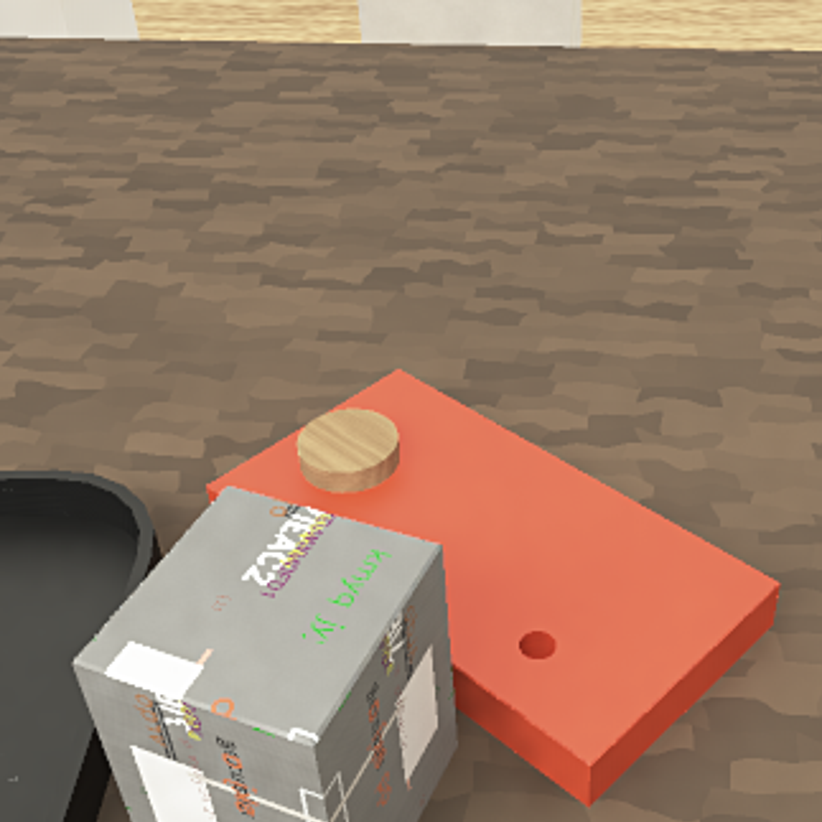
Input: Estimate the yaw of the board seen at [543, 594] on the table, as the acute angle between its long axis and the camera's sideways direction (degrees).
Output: 46 degrees
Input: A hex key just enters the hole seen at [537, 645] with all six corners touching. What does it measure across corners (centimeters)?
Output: 1.0cm
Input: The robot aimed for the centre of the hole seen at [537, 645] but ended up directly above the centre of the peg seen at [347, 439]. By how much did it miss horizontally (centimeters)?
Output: 9.8cm
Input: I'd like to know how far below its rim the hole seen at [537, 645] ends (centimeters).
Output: 0.9cm
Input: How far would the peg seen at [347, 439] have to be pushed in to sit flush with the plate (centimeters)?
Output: 0.8cm
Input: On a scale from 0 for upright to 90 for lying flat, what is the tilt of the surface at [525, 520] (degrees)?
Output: 90 degrees
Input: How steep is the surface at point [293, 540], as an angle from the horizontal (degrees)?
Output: 0 degrees
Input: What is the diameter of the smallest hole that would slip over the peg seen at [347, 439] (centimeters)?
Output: 3.2cm
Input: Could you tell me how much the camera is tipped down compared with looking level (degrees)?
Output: 37 degrees
